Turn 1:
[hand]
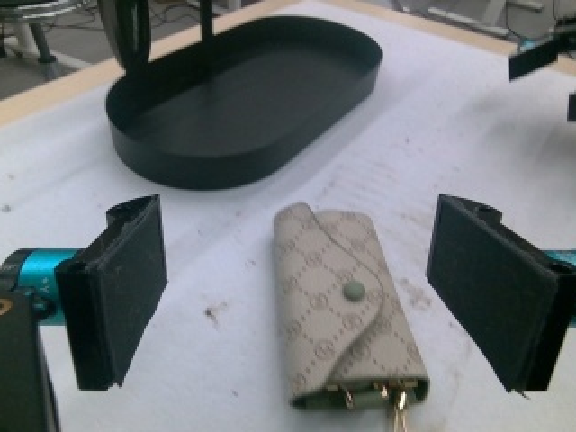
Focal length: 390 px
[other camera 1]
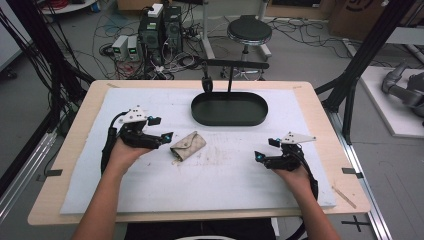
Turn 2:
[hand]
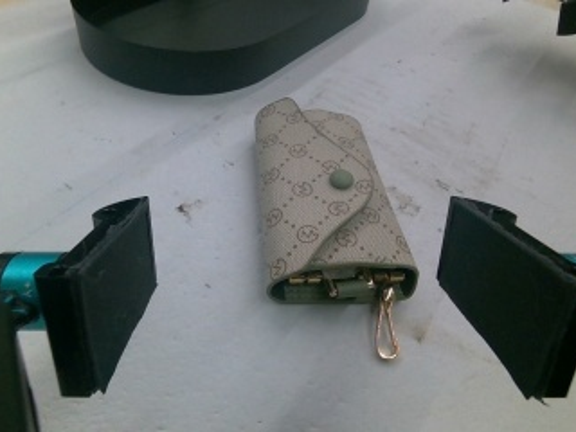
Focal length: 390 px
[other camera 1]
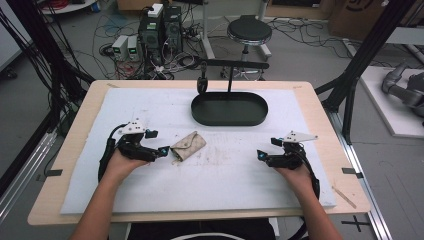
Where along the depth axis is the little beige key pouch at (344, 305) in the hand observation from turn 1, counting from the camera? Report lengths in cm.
18.3
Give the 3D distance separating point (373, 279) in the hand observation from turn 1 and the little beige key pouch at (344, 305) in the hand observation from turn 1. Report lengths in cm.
2.1
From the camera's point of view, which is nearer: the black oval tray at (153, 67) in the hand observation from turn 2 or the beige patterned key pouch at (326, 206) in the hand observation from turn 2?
beige patterned key pouch
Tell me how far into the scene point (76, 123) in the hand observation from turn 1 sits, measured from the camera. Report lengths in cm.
31.2
